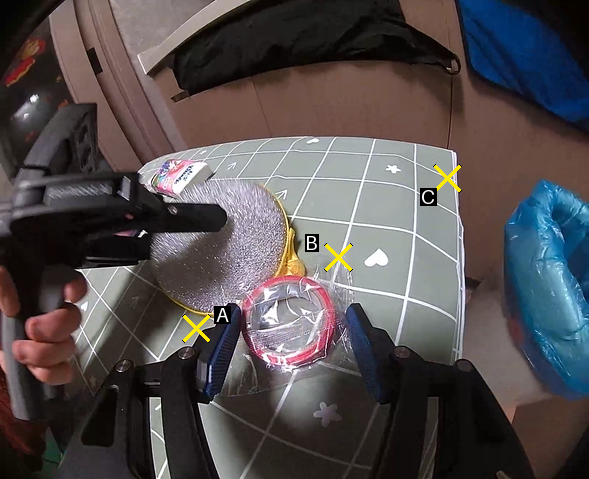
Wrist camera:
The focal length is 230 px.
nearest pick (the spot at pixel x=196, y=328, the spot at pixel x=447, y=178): The spot at pixel x=196, y=328.
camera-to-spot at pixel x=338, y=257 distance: 14.5 centimetres.
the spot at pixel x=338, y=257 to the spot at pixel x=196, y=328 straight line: 10.8 centimetres.
